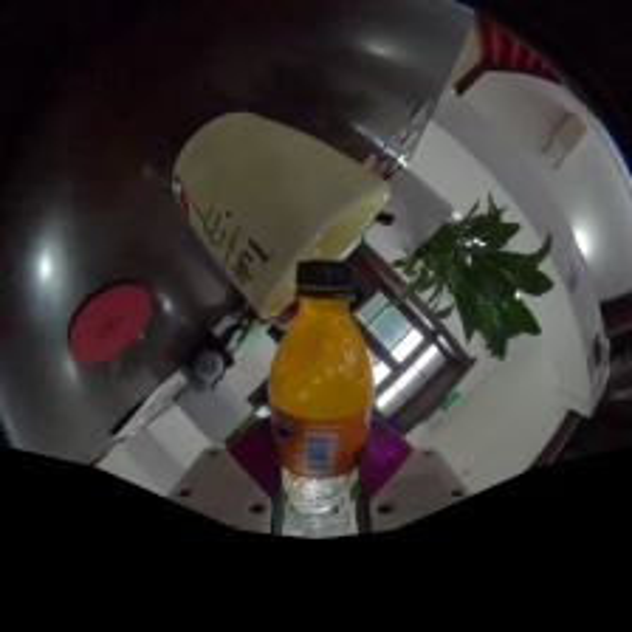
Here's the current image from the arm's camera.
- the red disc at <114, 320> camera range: 14 cm
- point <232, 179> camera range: 9 cm
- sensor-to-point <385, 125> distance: 24 cm
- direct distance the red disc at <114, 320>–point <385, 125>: 36 cm
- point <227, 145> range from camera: 9 cm
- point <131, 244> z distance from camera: 11 cm
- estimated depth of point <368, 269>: 363 cm
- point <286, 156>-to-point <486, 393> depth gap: 271 cm
